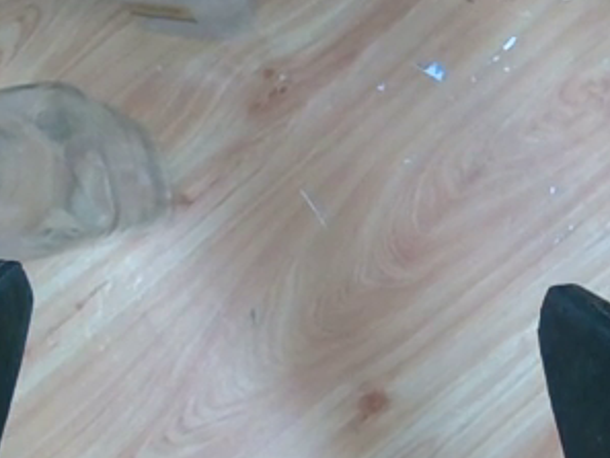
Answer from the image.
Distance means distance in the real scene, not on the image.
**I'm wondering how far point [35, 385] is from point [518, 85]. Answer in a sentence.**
A straight line from point [518, 85] to point [35, 385] would be 293 mm long.

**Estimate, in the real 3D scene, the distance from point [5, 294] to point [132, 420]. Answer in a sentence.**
Point [5, 294] and point [132, 420] are 335 mm apart.

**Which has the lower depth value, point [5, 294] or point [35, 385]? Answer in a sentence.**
Point [5, 294] and point [35, 385] differ in depth, and the closer of them is point [5, 294].

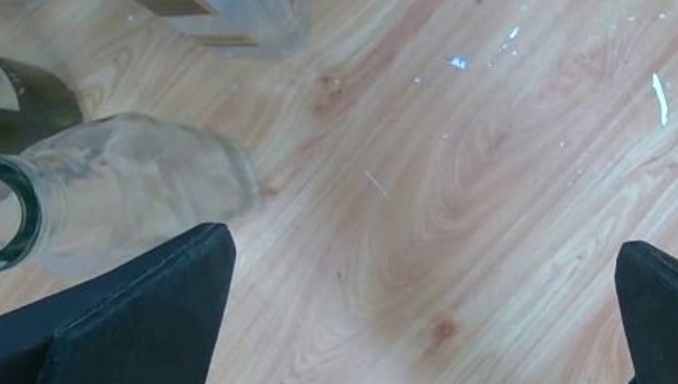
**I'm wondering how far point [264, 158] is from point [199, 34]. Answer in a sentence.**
A straight line from point [199, 34] to point [264, 158] would be 107 mm long.

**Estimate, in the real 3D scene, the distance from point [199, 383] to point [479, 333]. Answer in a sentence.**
Point [199, 383] and point [479, 333] are 316 mm apart.

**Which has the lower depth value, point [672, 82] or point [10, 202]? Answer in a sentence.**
Point [672, 82] and point [10, 202] differ in depth, and the closer of them is point [10, 202].

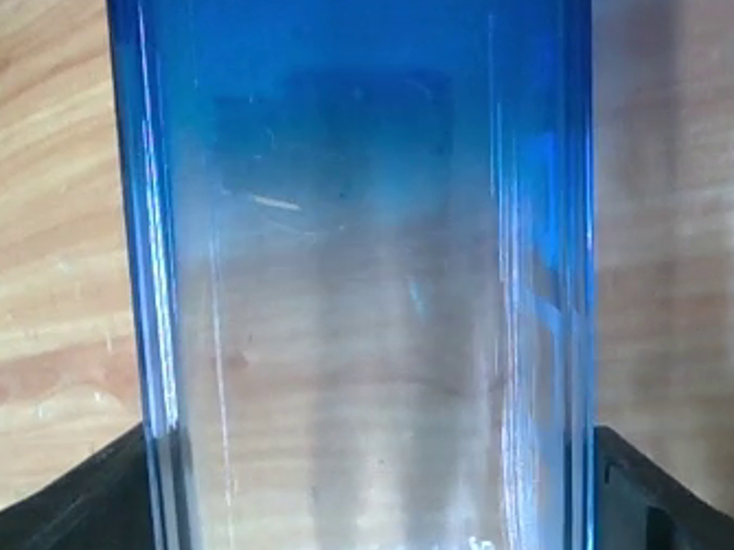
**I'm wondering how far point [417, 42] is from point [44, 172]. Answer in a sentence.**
A straight line from point [44, 172] to point [417, 42] would be 207 mm long.

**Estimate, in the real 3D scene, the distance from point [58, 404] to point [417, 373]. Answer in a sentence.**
Point [58, 404] and point [417, 373] are 199 mm apart.

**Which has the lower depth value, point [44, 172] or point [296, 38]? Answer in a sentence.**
Point [44, 172] and point [296, 38] differ in depth, and the closer of them is point [296, 38].

